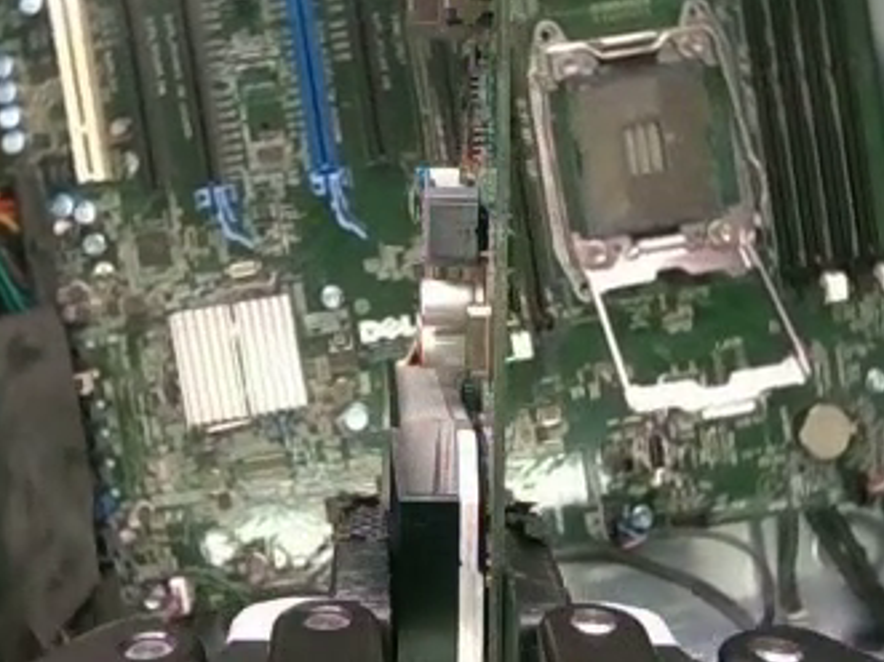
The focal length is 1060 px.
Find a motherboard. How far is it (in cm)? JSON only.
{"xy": [236, 124], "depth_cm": 38.3}
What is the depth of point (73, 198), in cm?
38.0
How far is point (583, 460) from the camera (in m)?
0.39
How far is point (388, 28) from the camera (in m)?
0.38
